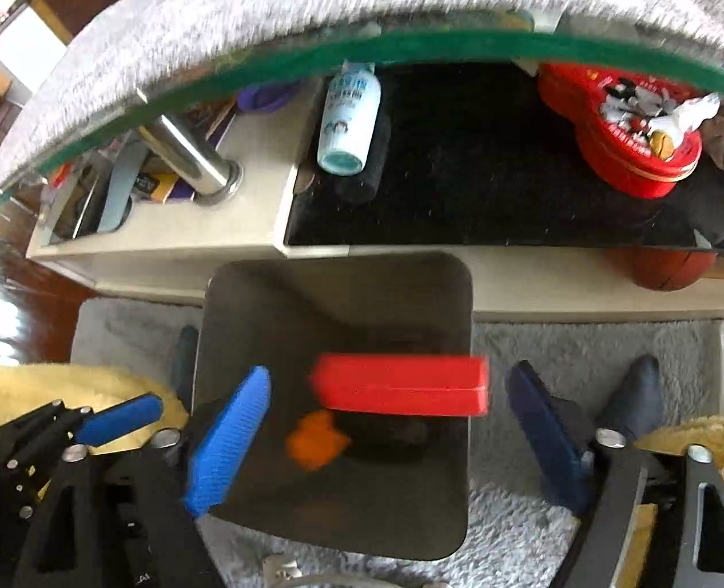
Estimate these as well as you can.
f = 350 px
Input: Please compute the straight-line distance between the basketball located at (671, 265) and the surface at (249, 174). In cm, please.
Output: About 39.4 cm apart.
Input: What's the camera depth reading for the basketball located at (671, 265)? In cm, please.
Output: 22.5 cm or so.
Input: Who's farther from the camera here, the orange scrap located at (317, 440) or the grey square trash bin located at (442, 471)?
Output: It's the orange scrap.
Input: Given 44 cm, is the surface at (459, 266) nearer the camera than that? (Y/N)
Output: Y
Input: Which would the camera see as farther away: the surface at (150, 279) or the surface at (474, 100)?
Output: The surface at (150, 279).
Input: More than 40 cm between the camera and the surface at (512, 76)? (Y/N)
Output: N
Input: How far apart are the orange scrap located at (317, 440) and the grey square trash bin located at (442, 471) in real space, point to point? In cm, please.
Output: About 7.9 cm apart.
